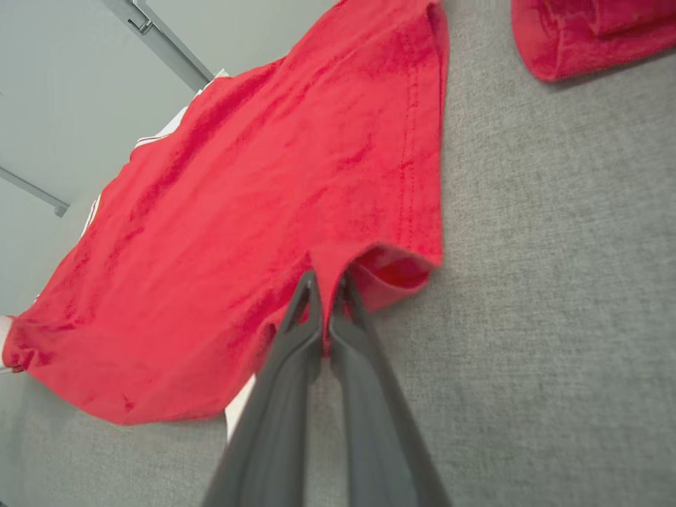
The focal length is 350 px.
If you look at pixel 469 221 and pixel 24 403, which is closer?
pixel 469 221

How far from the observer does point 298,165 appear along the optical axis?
196mm

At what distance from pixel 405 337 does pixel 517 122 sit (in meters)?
0.10

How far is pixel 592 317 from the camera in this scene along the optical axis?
105 mm

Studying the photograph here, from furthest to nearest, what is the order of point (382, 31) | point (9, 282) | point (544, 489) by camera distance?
point (9, 282) > point (382, 31) > point (544, 489)

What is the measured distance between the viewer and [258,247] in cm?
18.6

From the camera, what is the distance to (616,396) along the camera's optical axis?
0.315 ft

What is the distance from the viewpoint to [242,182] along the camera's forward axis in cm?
22.2

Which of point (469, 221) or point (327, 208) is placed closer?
point (469, 221)

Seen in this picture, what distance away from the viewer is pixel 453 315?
0.412ft

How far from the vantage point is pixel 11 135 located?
912 mm

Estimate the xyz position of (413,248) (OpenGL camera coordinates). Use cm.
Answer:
(3.0, 0.2, -13.9)

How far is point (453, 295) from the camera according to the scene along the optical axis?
12.8cm

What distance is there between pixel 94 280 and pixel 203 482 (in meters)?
0.20

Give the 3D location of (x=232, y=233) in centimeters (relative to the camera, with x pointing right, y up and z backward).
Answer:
(-6.3, 1.2, -20.3)

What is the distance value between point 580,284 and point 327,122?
140mm

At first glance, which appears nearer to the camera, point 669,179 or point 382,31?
point 669,179

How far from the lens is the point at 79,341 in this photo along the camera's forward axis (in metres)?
0.24

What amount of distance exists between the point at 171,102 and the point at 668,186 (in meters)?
0.88

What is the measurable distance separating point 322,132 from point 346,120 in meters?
0.01

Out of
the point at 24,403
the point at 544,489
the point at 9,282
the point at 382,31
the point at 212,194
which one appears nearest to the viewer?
the point at 544,489

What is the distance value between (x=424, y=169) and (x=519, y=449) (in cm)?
10.6

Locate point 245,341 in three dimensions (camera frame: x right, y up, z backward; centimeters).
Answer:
(-4.3, -4.1, -15.8)
